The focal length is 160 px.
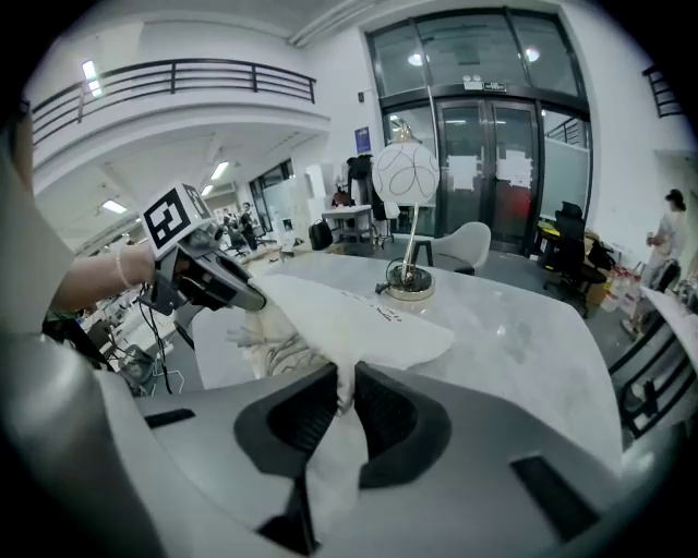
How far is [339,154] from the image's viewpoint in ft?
8.850

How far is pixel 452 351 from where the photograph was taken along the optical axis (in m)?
0.269

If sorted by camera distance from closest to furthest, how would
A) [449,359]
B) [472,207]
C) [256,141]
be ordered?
[449,359] → [472,207] → [256,141]

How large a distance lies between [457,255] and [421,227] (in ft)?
7.109

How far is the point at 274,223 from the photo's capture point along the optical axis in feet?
15.106

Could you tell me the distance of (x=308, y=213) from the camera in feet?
11.144

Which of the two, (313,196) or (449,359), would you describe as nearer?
(449,359)

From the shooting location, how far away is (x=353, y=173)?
2.413 meters

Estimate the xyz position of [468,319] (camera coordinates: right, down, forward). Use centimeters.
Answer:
(27.6, 8.3, 32.5)

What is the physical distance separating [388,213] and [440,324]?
2513 millimetres

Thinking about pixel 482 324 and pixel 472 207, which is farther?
pixel 472 207

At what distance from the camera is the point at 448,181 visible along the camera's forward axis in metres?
2.191

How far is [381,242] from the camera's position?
9.283ft

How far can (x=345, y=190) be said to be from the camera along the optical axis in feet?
9.289

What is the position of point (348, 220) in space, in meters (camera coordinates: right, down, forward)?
(0.008, -1.028, 2.586)

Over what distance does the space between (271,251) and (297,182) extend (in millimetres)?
2781

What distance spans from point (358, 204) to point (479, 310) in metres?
2.706
